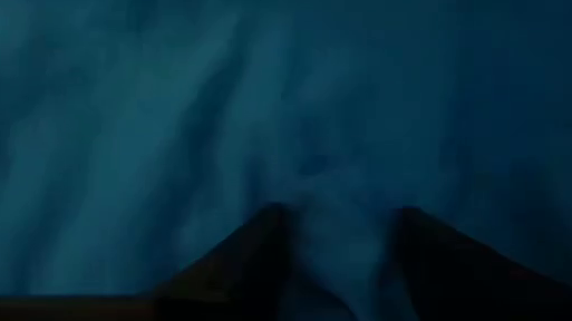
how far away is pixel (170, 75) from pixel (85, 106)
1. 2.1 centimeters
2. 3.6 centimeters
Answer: 2. 3.6 centimeters
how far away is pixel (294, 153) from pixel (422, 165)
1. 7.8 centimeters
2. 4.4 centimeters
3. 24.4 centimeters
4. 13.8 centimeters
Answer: 2. 4.4 centimeters
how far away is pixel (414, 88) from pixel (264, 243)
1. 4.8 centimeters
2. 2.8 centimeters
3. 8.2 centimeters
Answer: 3. 8.2 centimeters
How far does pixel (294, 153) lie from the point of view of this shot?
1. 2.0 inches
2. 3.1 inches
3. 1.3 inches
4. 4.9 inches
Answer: 4. 4.9 inches
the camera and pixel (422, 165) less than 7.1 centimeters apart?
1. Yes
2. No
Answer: 2. No
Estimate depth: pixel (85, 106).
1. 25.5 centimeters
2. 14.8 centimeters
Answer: 2. 14.8 centimeters
